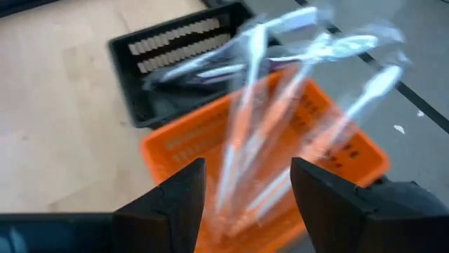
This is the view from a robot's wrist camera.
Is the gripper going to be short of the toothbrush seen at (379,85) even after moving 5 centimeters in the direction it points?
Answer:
yep
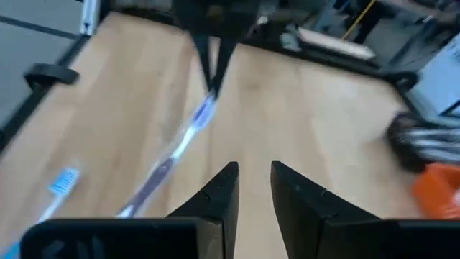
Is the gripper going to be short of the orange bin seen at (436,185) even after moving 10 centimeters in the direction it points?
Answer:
yep
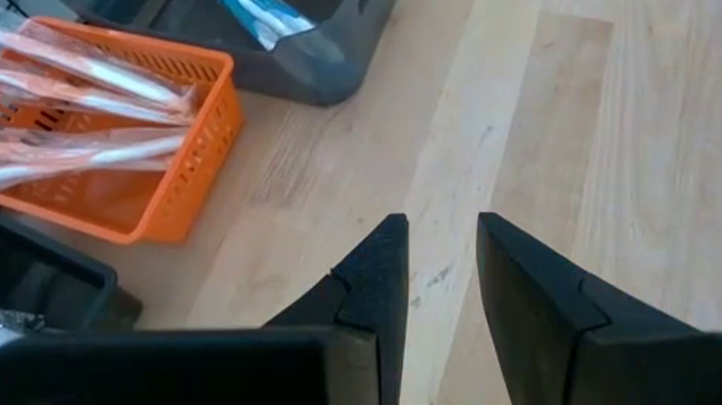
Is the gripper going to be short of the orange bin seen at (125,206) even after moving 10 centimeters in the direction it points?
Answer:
yep
